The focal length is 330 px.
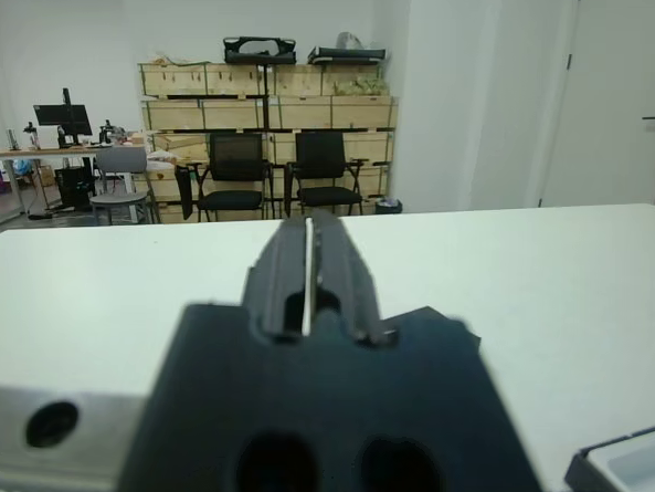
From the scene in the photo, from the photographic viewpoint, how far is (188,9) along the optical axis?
2754 mm

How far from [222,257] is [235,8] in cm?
317.5

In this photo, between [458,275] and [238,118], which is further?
[238,118]

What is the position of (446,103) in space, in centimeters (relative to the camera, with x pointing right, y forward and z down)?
(88.7, 250.9, -106.4)

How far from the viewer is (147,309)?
0.33 metres

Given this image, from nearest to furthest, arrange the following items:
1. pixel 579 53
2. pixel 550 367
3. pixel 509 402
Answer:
pixel 509 402 < pixel 550 367 < pixel 579 53

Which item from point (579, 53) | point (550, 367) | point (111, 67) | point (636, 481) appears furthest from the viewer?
point (111, 67)

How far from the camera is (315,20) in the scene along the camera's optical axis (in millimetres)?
2893

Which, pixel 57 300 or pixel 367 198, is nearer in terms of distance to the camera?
pixel 57 300

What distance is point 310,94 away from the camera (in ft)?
9.12

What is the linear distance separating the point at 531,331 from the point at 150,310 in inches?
14.61

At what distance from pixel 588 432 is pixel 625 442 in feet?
0.12

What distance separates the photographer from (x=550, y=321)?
0.32m

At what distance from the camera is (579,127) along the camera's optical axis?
225.1 cm

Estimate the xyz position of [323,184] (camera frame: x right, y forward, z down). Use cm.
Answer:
(-4.0, 282.7, -53.5)

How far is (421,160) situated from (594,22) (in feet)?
4.29

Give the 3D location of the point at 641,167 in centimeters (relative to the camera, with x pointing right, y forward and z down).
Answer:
(179.0, 192.9, -44.8)

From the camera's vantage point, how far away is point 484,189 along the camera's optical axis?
2630 mm

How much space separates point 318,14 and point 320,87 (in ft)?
2.32

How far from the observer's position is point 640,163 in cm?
193.4

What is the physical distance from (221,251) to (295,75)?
2.66m

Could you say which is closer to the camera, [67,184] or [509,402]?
[509,402]

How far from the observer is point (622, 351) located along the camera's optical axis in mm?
278
